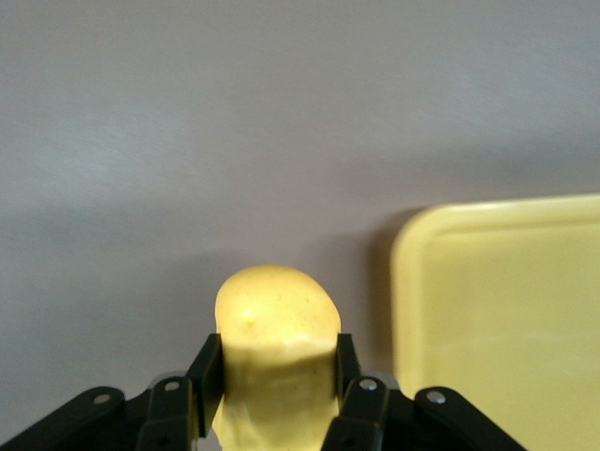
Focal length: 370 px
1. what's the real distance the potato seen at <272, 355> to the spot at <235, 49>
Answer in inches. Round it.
8
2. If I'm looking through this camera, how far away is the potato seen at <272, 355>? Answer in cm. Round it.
15
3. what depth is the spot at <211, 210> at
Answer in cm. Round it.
27
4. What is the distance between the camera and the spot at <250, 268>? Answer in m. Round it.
0.17
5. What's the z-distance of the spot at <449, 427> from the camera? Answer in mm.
94
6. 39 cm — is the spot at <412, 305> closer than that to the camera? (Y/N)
Y
